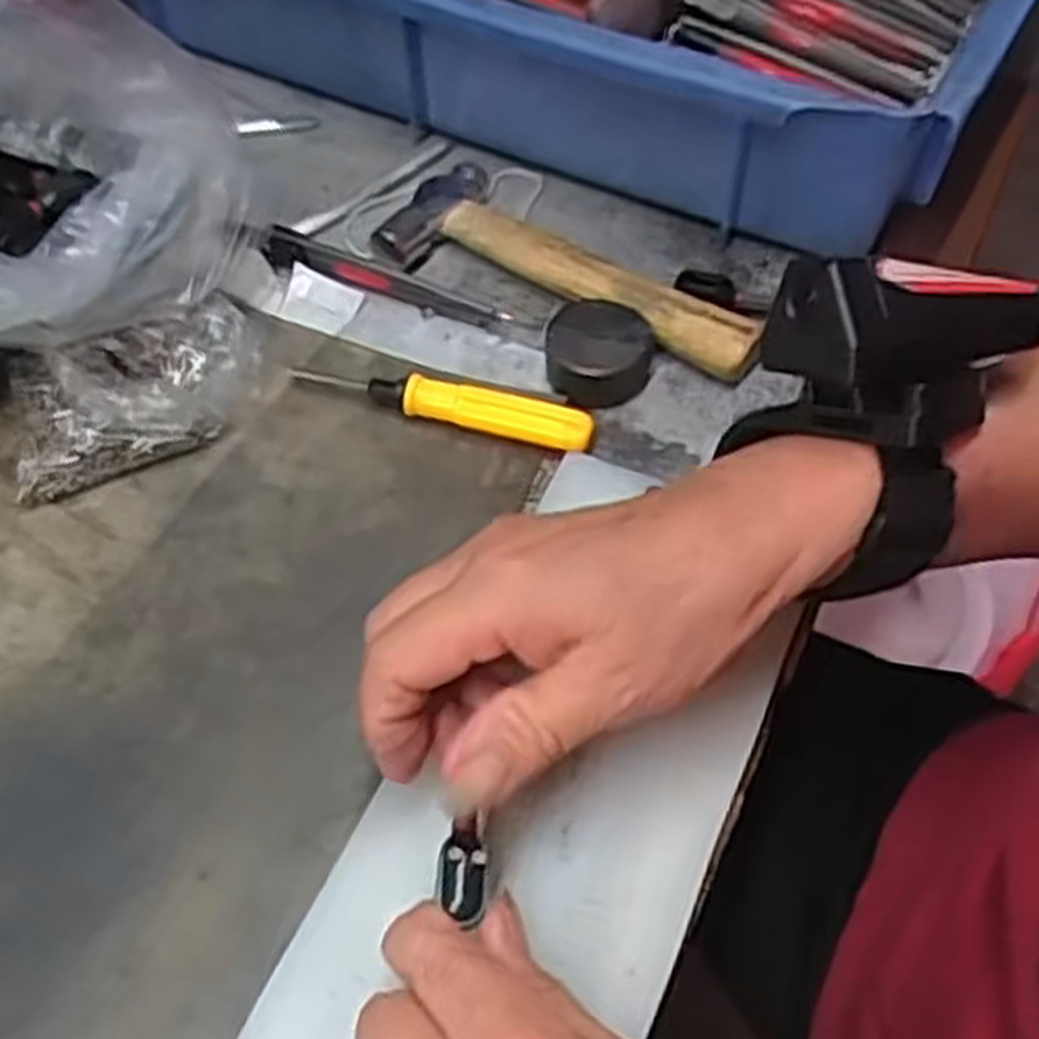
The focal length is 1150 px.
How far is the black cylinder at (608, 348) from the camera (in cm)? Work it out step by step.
Edges: (543, 348), (658, 348)
True span across the view ≈ 4.3 cm
Apparent span = 658 - 543 = 115 px
Distance from the camera = focal length × true span / apparent span = 1150 × 4.3 / 115 = 43.0 cm
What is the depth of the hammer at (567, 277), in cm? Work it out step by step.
Edges: (404, 205), (761, 335)
True span across the view ≈ 15.3 cm
Apparent span = √((761 - 404)² + (335 - 205)²) = 380 px
Distance from the camera = focal length × true span / apparent span = 1150 × 15.3 / 380 = 46.3 cm
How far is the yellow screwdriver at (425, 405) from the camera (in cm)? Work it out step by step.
Edges: (292, 370), (592, 441)
True span across the view ≈ 11.3 cm
Apparent span = √((592 - 292)² + (441 - 370)²) = 308 px
Distance from the camera = focal length × true span / apparent span = 1150 × 11.3 / 308 = 42.2 cm
